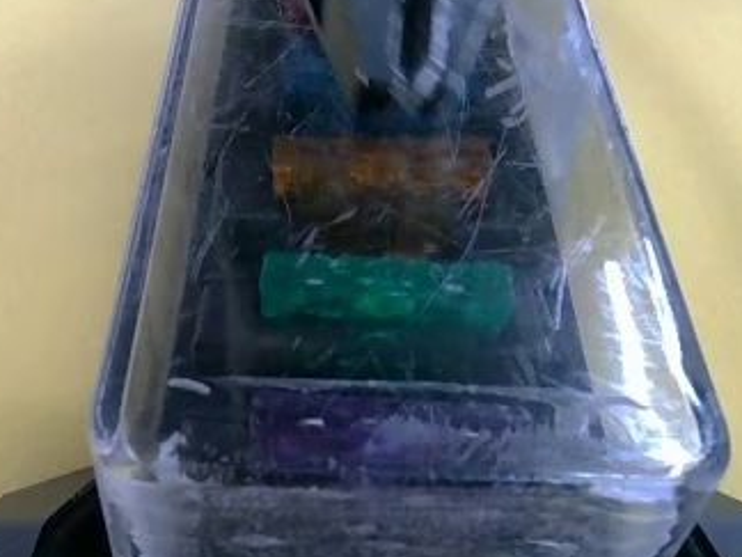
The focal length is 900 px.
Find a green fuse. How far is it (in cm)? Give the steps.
Position in the image: (301, 285)
Opposite edges: (259, 286), (511, 299)
Apparent span = √((511 - 259)² + (299 - 286)²) = 252 px
Physical span ≈ 1.8 cm
Distance = focal length × physical span / apparent span = 900 × 1.8 / 252 = 6.4 cm
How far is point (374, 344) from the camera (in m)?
0.062
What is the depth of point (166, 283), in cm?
6.5
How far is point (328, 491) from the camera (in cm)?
5.6
